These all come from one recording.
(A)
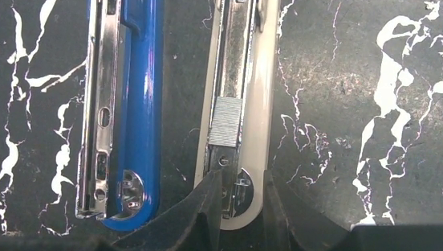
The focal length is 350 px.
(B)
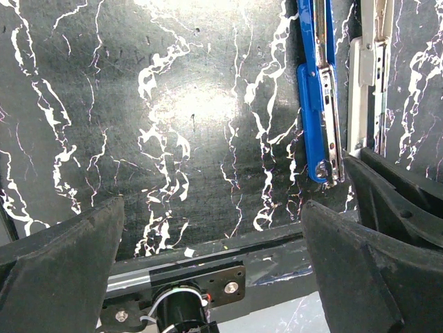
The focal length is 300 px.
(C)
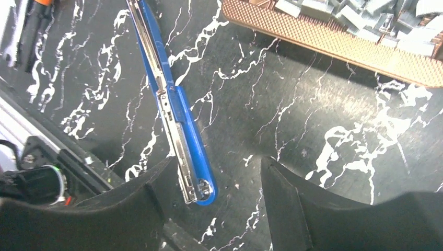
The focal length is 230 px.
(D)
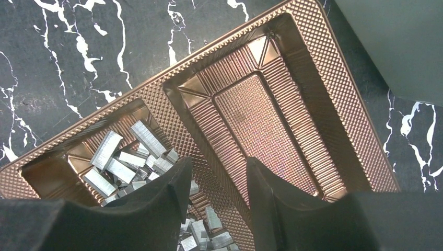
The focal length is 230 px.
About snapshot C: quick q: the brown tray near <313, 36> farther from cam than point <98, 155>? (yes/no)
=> no
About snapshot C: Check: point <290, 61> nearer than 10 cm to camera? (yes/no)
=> no
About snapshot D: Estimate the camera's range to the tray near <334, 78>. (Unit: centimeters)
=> approximately 15 cm
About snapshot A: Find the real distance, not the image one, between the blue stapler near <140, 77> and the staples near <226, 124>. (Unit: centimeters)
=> approximately 6 cm
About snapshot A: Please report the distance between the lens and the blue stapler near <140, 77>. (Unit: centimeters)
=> approximately 18 cm
